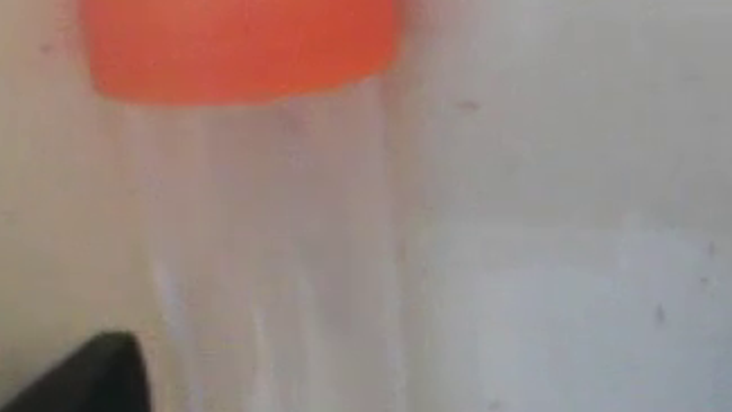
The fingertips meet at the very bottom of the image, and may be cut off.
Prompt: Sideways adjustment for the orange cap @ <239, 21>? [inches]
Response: Something like 0.9 in left.

